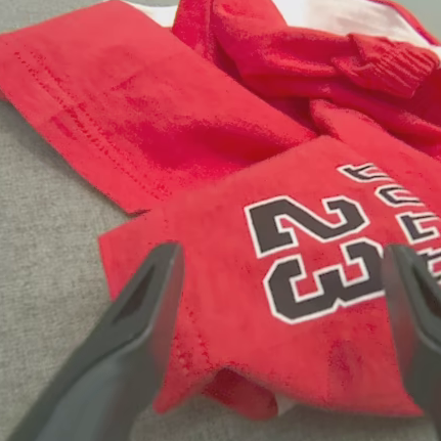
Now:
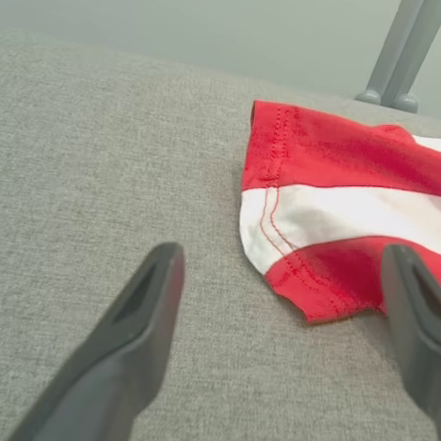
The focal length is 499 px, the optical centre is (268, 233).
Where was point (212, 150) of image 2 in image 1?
out of view
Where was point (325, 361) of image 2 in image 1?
out of view
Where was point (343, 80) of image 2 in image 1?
out of view
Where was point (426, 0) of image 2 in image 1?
out of view
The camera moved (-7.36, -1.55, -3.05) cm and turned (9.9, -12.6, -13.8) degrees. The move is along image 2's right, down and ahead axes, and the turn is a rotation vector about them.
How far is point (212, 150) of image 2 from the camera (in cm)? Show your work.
Match in image 1: out of view, so can't triangulate
Estimated depth ≈ 26.0 cm
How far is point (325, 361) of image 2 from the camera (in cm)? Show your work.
Match in image 1: out of view, so can't triangulate
Estimated depth ≈ 18.3 cm
